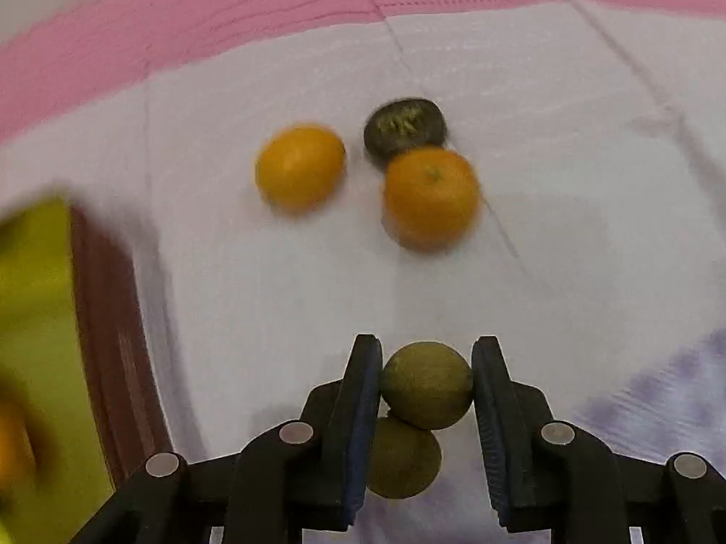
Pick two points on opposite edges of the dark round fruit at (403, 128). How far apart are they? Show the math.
Real size ≈ 3.9 cm
Opposite edges: (363, 143), (442, 115)
Apparent size = sqrt((442 - 363)^2 + (143 - 115)^2) = 84 px
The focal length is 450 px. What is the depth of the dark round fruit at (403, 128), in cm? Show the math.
Depth = focal length * real size / apparent size = 450 * 3.9 / 84 = 20.9 cm
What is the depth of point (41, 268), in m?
0.17
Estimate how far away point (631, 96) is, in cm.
25.8
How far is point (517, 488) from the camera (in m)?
0.06
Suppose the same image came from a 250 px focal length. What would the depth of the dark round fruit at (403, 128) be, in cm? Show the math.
Depth = focal length * real size / apparent size = 250 * 3.9 / 84 = 11.6 cm
